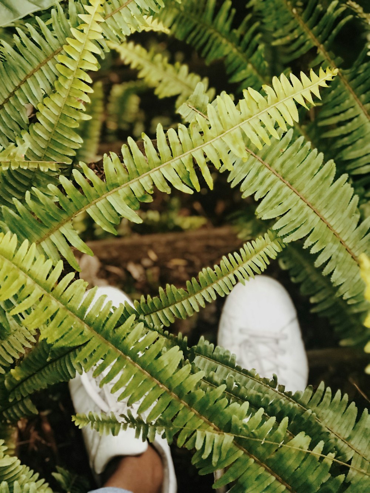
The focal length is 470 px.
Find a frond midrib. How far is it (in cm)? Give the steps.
Location: (173, 159)
Opposite edges: (37, 240), (325, 77)
Apparent span = √((325 − 37)² + (240 − 77)²) = 331 px
Physical span ≈ 28.2 cm
Distance = focal length × physical span ÷ apparent span = 470 × 28.2 ÷ 331 = 40.0 cm
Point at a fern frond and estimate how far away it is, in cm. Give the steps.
Location: (160, 165)
Opposite edges: (20, 237), (333, 74)
Apparent span = √((333 − 20)² + (237 − 74)²) = 353 px
Physical span ≈ 29.8 cm
Distance = focal length × physical span ÷ apparent span = 470 × 29.8 ÷ 353 = 39.7 cm
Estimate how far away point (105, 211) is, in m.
0.400
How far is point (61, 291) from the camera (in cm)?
35.7
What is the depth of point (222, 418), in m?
0.377
